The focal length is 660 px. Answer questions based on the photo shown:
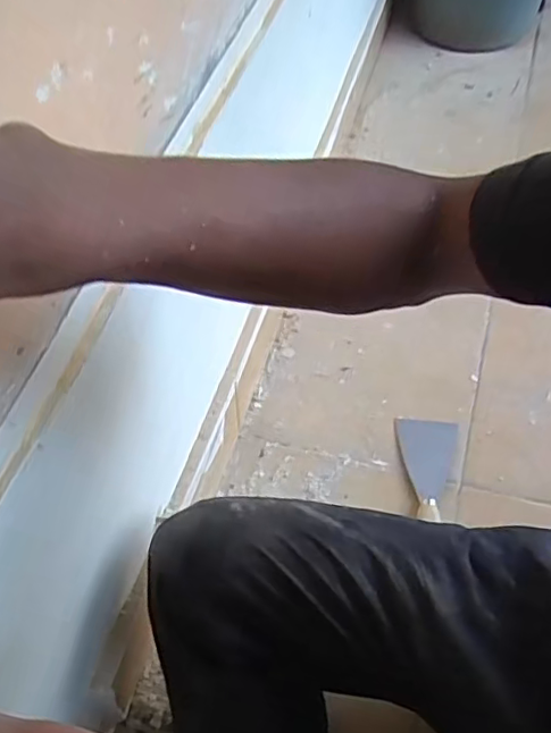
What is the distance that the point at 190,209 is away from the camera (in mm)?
271

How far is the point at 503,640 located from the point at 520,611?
0.025 meters

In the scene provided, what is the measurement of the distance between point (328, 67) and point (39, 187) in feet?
3.755

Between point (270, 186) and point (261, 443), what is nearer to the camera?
point (270, 186)

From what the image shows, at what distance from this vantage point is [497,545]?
1.564 feet

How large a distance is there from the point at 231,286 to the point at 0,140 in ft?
0.370

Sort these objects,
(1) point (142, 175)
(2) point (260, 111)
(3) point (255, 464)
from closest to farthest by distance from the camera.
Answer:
(1) point (142, 175), (3) point (255, 464), (2) point (260, 111)

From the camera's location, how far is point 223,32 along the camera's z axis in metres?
0.561

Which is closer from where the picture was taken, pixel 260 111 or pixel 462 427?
pixel 462 427

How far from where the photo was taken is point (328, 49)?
1.224m

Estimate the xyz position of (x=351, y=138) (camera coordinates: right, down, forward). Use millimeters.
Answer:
(123, -356, 1167)

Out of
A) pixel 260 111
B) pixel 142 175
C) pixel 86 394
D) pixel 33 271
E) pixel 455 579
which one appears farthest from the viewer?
pixel 260 111

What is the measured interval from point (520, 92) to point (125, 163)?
3.886 feet

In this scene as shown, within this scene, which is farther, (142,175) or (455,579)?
(455,579)

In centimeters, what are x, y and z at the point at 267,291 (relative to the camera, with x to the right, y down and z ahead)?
(-0.4, -3.3, 32.4)

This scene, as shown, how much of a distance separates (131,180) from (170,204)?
1.7cm

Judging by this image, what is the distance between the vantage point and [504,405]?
0.787 m

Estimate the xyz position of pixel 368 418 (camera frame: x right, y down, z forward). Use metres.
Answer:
(0.112, 0.067, 0.798)

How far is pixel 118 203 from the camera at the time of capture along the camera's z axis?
0.251 m

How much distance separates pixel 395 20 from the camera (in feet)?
4.348

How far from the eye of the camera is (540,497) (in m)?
0.713

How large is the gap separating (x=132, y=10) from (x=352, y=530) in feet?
1.136

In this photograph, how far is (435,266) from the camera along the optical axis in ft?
1.167
